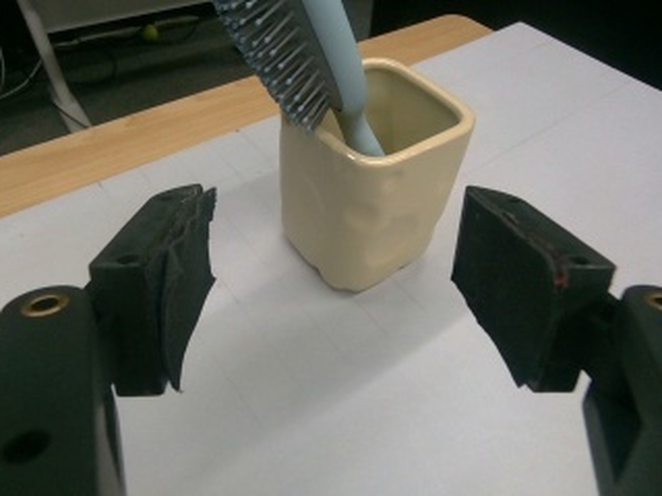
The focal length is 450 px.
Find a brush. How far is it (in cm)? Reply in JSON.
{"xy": [292, 38], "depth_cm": 17.4}
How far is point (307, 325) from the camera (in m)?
0.27
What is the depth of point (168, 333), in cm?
8.4
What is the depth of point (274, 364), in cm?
25.1
